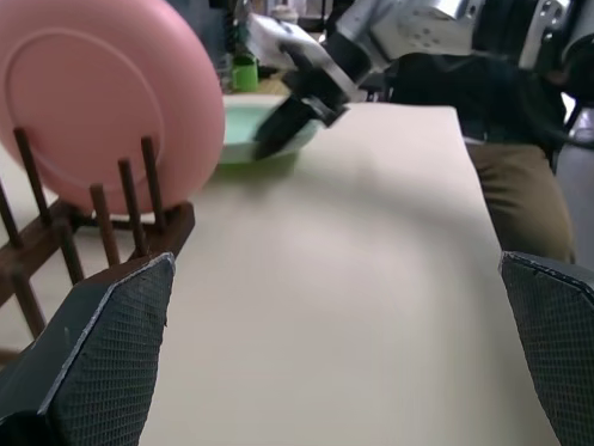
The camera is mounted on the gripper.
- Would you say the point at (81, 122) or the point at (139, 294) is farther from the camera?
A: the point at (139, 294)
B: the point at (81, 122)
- B
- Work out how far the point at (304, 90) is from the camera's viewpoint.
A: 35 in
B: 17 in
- B
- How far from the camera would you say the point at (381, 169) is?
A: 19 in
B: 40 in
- A
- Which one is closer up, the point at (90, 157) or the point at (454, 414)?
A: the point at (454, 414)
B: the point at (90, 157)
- A
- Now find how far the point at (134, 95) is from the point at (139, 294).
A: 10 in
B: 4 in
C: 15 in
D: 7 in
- A
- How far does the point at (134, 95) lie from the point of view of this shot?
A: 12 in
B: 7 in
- A
